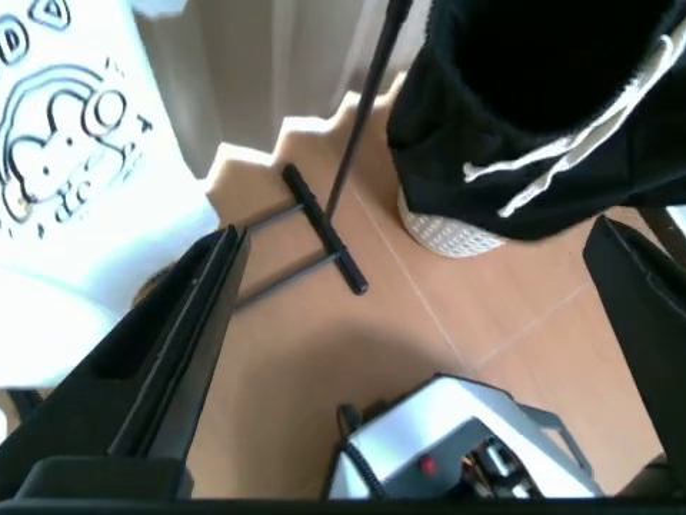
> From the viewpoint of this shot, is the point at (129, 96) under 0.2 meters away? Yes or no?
No
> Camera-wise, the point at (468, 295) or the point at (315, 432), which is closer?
point at (315, 432)
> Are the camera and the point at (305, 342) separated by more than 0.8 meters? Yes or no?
Yes
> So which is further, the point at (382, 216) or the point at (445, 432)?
point at (382, 216)
